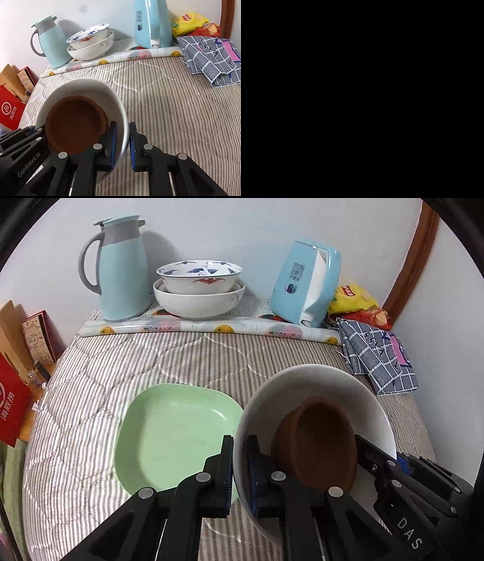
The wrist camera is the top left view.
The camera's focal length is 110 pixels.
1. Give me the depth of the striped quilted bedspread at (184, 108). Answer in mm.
226 mm.
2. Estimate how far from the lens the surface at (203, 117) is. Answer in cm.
20.1 cm.
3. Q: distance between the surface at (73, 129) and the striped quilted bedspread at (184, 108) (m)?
0.229 m.
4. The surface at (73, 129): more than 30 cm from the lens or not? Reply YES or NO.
NO.
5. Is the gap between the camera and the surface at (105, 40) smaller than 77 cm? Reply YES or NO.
YES.
